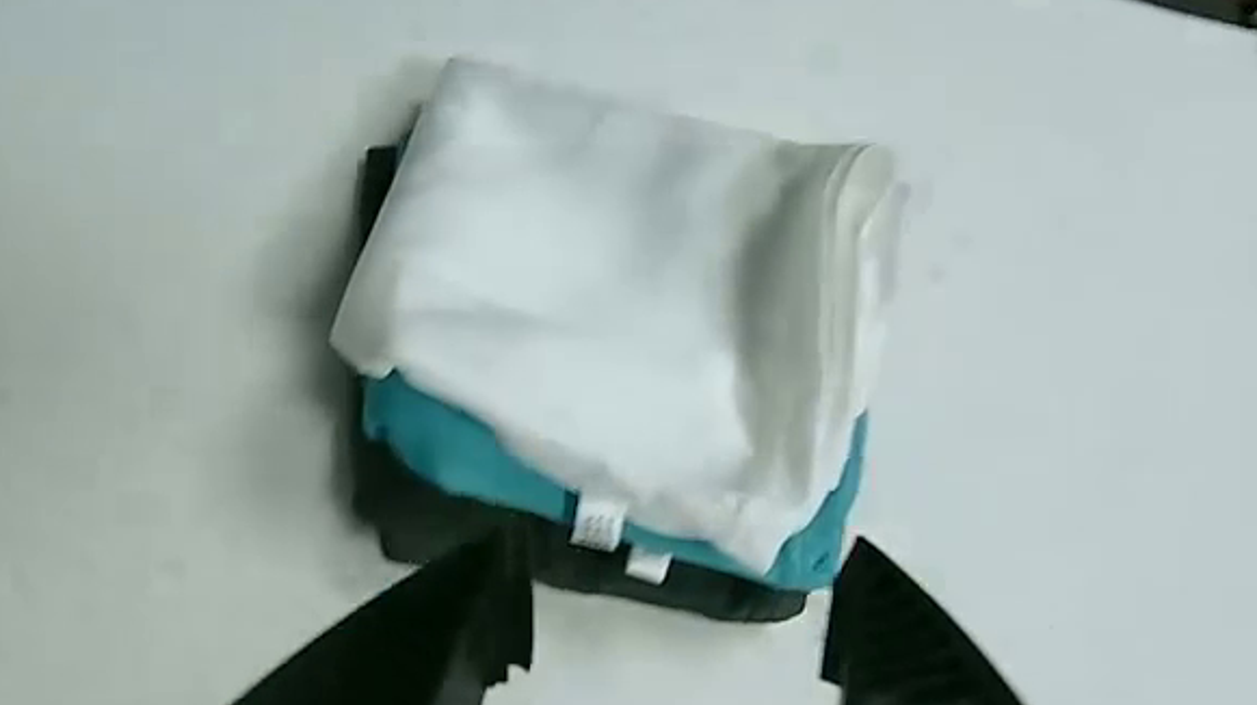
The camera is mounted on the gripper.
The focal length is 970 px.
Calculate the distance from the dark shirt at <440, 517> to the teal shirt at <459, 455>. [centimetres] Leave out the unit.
2.9
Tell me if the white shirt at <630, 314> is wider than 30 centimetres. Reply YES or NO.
NO
